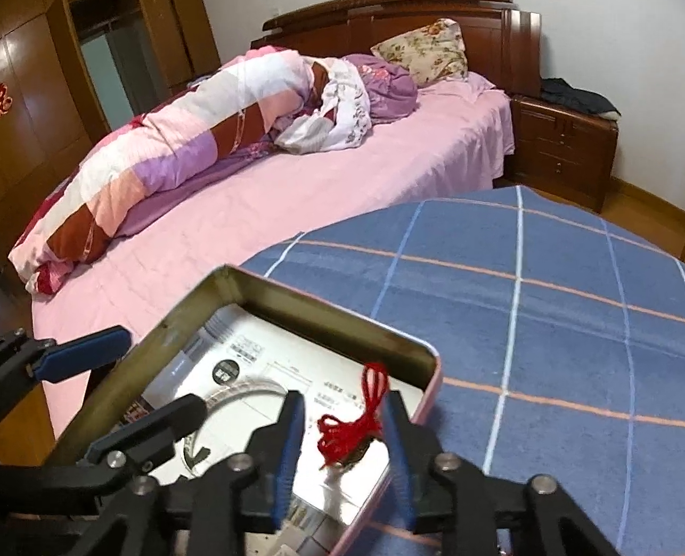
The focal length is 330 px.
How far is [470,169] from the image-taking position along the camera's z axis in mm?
948

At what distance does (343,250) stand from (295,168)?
0.620 meters

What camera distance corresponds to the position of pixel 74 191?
0.640 m

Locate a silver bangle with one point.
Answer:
(243, 391)

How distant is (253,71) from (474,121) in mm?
742

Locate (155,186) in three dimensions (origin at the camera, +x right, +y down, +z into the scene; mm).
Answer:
(-484, -255, 736)

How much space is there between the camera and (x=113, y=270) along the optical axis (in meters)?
0.632

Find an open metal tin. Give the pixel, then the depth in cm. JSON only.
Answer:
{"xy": [332, 315], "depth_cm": 17.2}

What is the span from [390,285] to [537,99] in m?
1.593

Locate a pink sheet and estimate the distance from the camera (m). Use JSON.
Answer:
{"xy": [294, 194], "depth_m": 0.692}

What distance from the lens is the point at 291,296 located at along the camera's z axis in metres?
0.182

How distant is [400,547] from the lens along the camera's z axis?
4.36 inches

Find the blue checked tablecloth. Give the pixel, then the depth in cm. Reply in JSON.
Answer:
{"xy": [588, 353], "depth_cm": 16.0}

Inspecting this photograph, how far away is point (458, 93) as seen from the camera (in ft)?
3.961

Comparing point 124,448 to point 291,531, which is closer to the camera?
point 124,448

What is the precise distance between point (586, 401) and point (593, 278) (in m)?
0.106

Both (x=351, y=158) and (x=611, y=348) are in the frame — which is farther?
(x=351, y=158)

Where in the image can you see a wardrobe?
[2,115]

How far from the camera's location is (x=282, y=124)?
889 millimetres

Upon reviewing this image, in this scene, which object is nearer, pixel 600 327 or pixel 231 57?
pixel 600 327

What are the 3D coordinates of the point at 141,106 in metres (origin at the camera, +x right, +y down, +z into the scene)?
(-1.980, -1.812, 2.516)

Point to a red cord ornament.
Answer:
(348, 432)

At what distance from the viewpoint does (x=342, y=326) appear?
173mm
